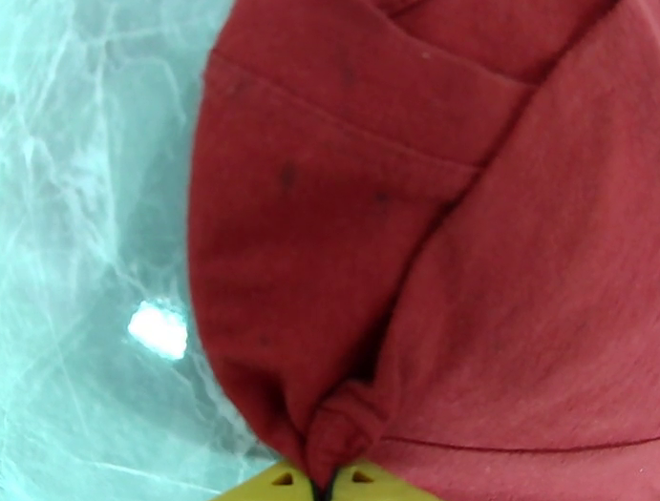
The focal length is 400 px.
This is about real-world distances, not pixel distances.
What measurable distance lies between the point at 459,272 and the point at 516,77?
43 mm

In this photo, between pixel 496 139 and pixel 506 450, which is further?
pixel 506 450

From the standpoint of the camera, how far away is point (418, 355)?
82 millimetres

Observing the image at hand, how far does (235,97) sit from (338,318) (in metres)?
0.046

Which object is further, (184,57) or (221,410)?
(221,410)

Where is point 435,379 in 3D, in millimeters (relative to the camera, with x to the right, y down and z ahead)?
(24, 29, 86)

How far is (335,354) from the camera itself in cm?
8.0

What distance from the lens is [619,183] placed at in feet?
0.247

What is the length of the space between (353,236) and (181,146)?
37 mm

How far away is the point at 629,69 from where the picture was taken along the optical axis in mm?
68

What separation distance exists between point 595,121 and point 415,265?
0.180 ft

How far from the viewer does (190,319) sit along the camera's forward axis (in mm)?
80

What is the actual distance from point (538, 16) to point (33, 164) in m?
0.114

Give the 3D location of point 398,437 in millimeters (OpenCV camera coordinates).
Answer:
(17, 46, 91)

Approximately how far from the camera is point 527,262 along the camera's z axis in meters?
0.079

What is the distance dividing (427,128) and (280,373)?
0.187 ft

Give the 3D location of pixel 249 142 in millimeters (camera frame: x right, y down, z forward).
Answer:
(-14, -20, 70)

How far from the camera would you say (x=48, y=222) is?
0.070m

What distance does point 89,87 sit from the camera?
6.4 cm

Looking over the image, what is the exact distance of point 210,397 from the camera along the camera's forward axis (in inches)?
3.35

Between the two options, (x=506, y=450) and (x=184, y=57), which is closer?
(x=184, y=57)
